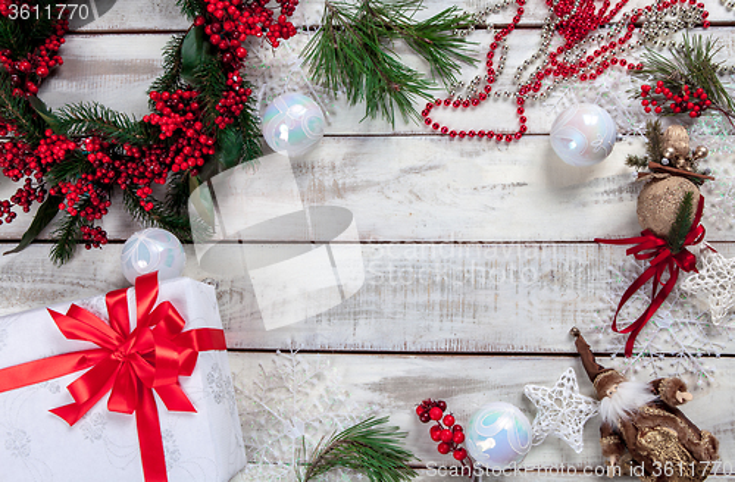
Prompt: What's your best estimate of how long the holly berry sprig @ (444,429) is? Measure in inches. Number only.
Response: 3.3

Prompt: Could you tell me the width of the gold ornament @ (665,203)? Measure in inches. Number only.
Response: 2.4

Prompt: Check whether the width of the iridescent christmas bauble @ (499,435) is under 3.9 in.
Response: Yes

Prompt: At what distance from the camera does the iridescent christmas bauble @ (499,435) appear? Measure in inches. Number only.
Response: 22.2

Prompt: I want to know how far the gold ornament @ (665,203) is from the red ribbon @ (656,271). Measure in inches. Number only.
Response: 2.7

